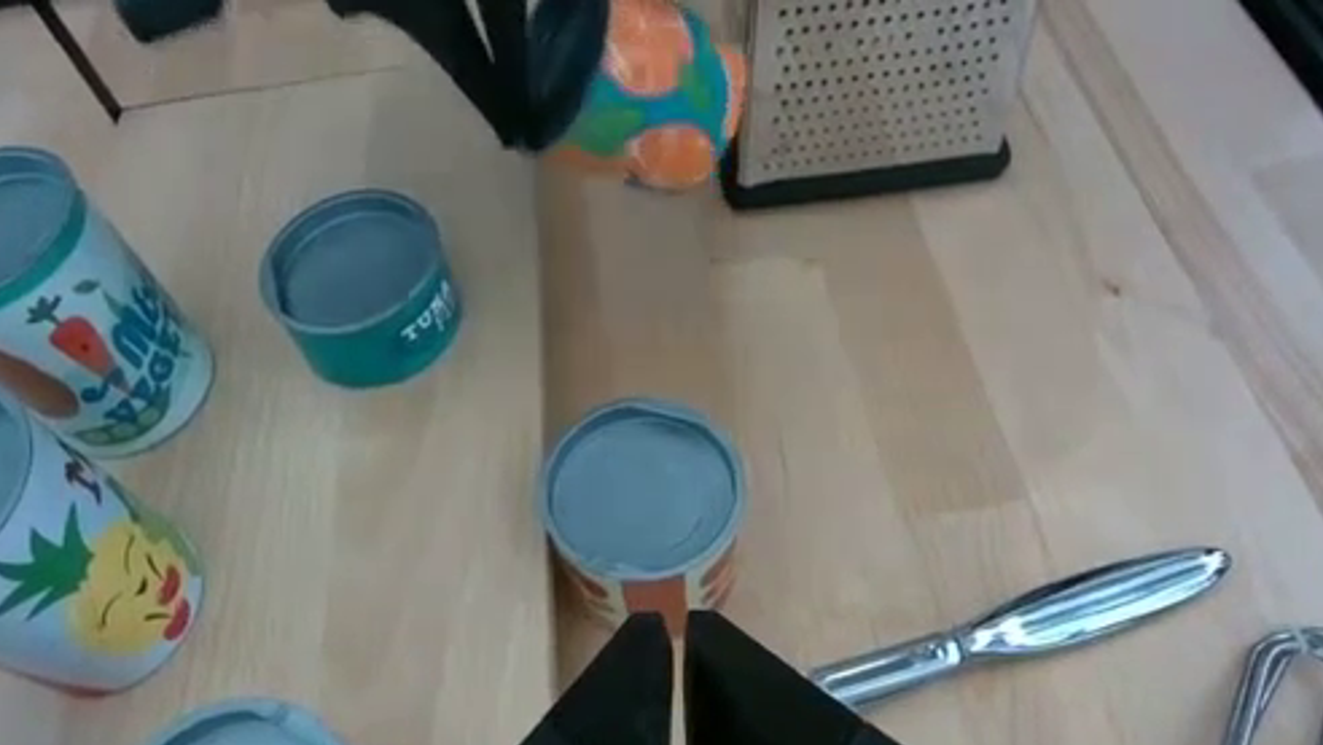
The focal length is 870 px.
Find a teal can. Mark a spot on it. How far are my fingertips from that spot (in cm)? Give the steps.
Where the fingertips would meet: pixel (670, 646), depth ≈ 11.0 cm
Teal can: pixel (356, 283), depth ≈ 30.3 cm
Ahead = object depth - fingertip depth = 30.3 - 11.0 = 19.3 cm
Right of the fingertips ≈ -9.1 cm
Down from the fingertips ≈ -9.2 cm
Distance = √(ahead² + right² + down²) = √(19.3² + (-9.1)² + (-9.2)²) = 23.2 cm
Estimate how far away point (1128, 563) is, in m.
0.296
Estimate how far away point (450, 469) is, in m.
0.294
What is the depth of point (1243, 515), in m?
0.303
